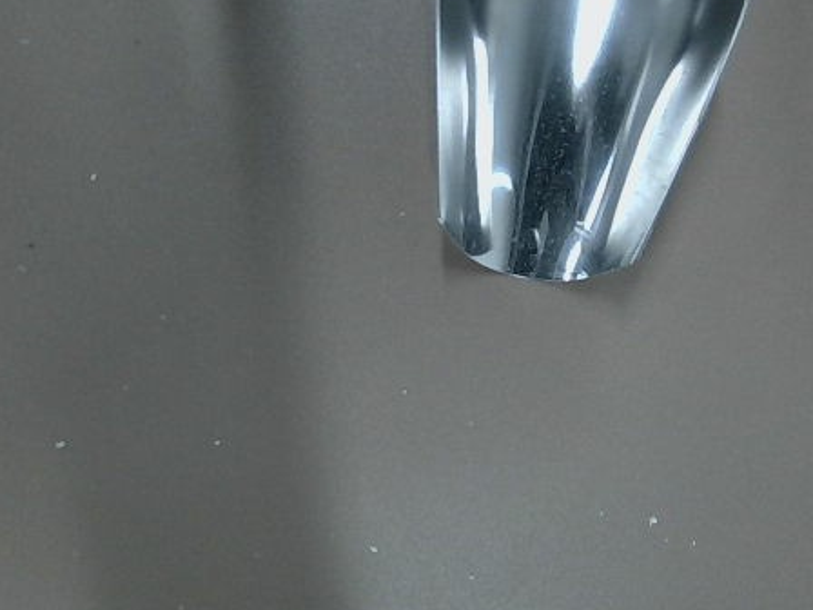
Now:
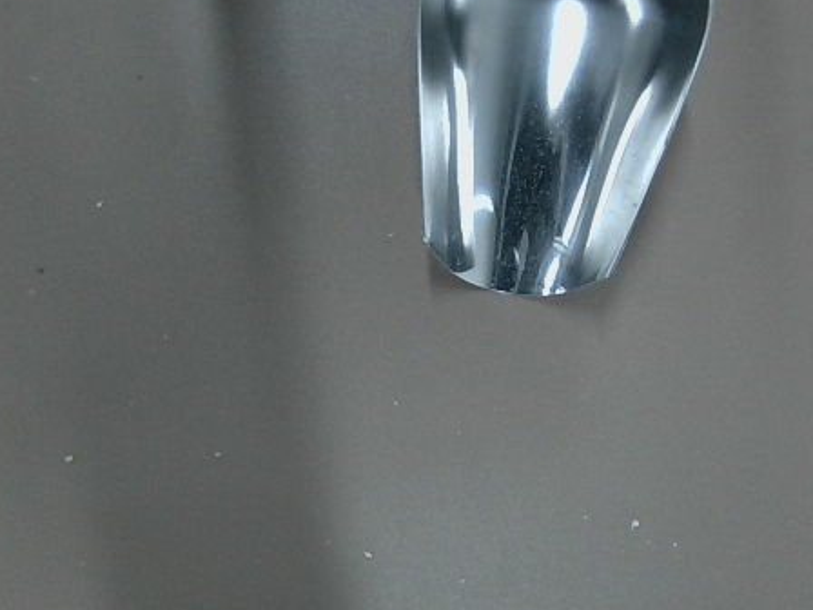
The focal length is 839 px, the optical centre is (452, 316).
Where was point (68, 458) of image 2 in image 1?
[59, 444]
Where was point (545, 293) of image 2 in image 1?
[565, 278]
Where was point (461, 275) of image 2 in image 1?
[477, 258]
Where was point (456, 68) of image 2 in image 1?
[476, 37]
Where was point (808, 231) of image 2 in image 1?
out of view
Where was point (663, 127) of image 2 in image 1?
[695, 104]
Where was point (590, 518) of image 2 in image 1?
[606, 514]
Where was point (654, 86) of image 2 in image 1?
[687, 60]
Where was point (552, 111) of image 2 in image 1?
[577, 85]
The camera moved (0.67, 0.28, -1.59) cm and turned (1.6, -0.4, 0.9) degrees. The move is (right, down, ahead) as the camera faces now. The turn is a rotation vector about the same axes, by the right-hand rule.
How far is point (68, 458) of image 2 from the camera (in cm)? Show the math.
Same point in image 1: (59, 444)
Lens distortion: small
With the camera's turn undone = (59, 444) rotated by (-1.6, 0.4, -0.9) degrees = (67, 474)
Parallax in y = 474 - 458 = 16 px
Pixels from centre = 474 - 316 = 158 px
Depth = (focal length * move down - pixels from centre * move ahead) / parallax = (839 * 0.28 - 158 * (-1.59)) / 16 = (234.92 - (-251.22)) / 16 = 486.14 / 16 = 30.4 cm
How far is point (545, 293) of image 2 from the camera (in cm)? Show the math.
Same point in image 1: (565, 278)
Lens distortion: small
With the camera's turn undone = (565, 278) rotated by (-1.6, 0.4, -0.9) degrees = (570, 300)
Parallax in x = 570 - 545 = 25 px
Pixels from centre = 570 - 452 = 118 px
Depth = (focal length * move right - pixels from centre * move ahead) / parallax = (839 * 0.67 - 118 * (-1.59)) / 25 = (562.13 - (-187.62)) / 25 = 749.75 / 25 = 30.0 cm
